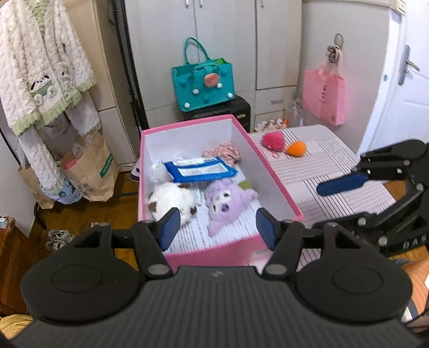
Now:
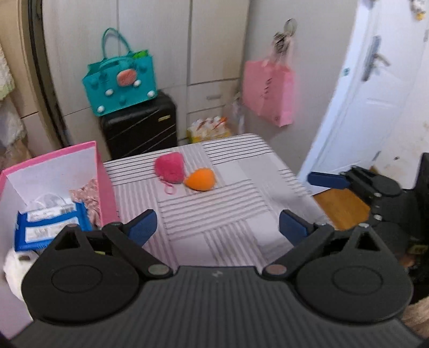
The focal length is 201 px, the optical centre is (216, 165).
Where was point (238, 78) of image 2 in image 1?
[296, 86]
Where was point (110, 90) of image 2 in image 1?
[197, 90]
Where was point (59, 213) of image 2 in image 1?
[203, 161]
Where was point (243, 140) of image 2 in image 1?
[317, 128]
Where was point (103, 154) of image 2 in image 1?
hidden
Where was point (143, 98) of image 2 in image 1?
[223, 99]
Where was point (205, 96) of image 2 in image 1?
[269, 100]
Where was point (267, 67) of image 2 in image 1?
[322, 75]
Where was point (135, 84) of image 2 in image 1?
[218, 86]
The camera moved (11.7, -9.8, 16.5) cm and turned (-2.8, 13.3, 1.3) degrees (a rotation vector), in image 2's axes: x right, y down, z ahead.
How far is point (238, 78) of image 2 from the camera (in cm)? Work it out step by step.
Same point in image 1: (296, 86)
Lens distortion: too large to triangulate
Depth ≈ 119.8 cm
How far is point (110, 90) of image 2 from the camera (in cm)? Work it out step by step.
Same point in image 1: (197, 90)
Lens distortion: too large to triangulate
Depth ≈ 69.2 cm
